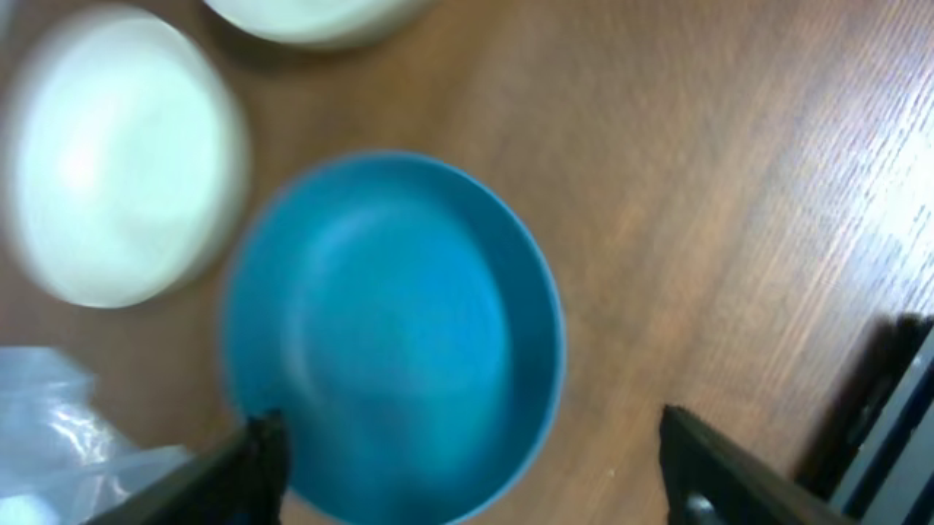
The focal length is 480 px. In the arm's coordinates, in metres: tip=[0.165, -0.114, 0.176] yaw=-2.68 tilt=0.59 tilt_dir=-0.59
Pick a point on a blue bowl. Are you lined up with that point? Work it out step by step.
Blue bowl: at (394, 327)
Where the gripper would land: (561, 349)
Error right in the image ≈ -0.103 m
Error up in the image ≈ 0.008 m
Image right, in the arm's axes = (cos(yaw), sin(yaw)) = (cos(-2.68), sin(-2.68)) = (-0.895, -0.445)
Image up, in the arm's axes = (-sin(yaw), cos(yaw)) = (0.445, -0.895)
Move = error right × image right + error up × image up = -0.103 × (-0.895, -0.445) + 0.008 × (0.445, -0.895) = (0.096, 0.039) m
Target = tip + move = (0.165, -0.114) + (0.096, 0.039) = (0.261, -0.075) m
Distance to move = √(0.096² + 0.039²) = 0.104 m
Lined up (within 0.02 m)? 0.104 ≥ 0.02, so no
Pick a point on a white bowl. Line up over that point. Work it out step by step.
White bowl: at (124, 137)
Where the gripper would land: (561, 349)
Error right in the image ≈ -0.348 m
Error up in the image ≈ 0.154 m
Image right, in the arm's axes = (cos(yaw), sin(yaw)) = (cos(-2.68), sin(-2.68)) = (-0.895, -0.445)
Image up, in the arm's axes = (-sin(yaw), cos(yaw)) = (0.445, -0.895)
Move = error right × image right + error up × image up = -0.348 × (-0.895, -0.445) + 0.154 × (0.445, -0.895) = (0.380, 0.017) m
Target = tip + move = (0.165, -0.114) + (0.380, 0.017) = (0.545, -0.097) m
Distance to move = √(0.380² + 0.017²) = 0.380 m
Lined up before the move (within 0.02 m)? 0.380 ≥ 0.02, so no
